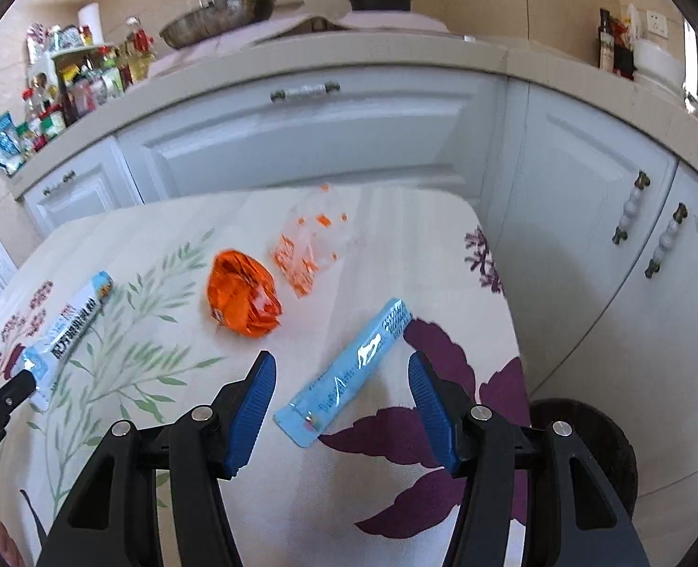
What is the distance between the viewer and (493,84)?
429 millimetres

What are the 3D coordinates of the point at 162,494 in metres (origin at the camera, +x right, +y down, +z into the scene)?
(-0.092, 0.105, 0.093)

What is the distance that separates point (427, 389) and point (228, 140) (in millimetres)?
527

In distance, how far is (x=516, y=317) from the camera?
0.623 metres

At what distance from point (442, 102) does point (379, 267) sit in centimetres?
45.7

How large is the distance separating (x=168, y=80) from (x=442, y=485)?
1.966 feet

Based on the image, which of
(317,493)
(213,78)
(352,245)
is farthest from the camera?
(213,78)

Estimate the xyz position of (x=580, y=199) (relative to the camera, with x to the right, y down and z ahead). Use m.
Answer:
(0.387, -0.140, 0.354)

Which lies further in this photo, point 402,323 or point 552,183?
point 552,183

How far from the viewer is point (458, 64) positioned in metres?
0.389

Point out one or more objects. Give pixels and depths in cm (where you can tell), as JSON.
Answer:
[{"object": "blue sachet", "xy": [352, 371], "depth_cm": 13.3}, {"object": "orange wrapper", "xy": [244, 294], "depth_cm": 14.8}, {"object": "bin", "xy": [609, 445]}]

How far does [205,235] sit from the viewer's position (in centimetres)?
24.7

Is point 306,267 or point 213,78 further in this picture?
point 213,78

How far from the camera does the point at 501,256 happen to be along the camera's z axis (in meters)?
0.651

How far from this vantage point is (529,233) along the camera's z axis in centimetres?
52.3

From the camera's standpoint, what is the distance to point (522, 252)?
22.09 inches

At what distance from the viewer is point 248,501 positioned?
0.315 ft

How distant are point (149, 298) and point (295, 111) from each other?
40.7 centimetres
